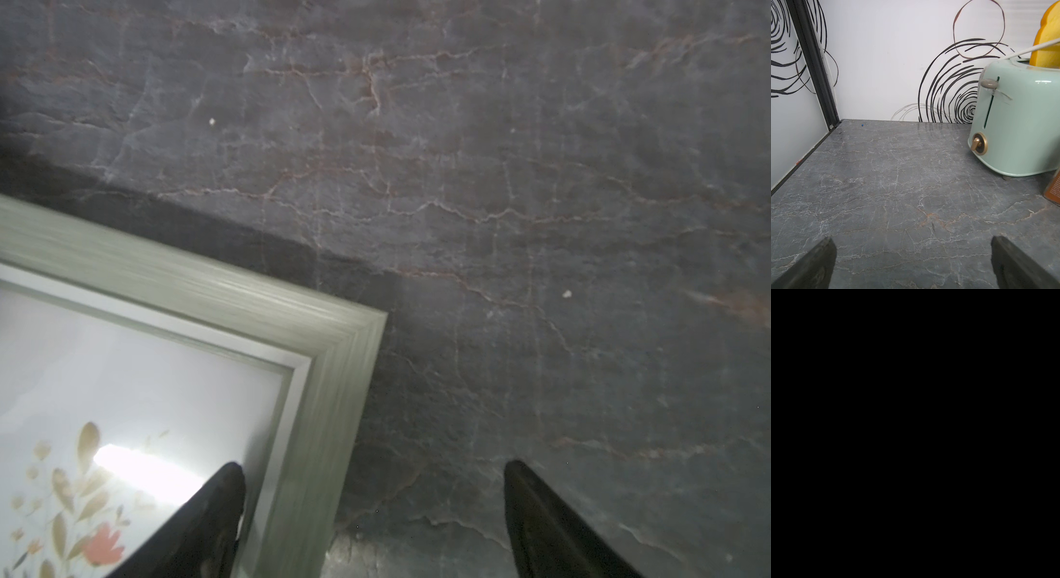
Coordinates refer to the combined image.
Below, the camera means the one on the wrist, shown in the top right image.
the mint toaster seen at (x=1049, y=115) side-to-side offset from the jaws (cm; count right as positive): 17.9
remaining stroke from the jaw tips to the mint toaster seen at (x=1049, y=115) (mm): 150
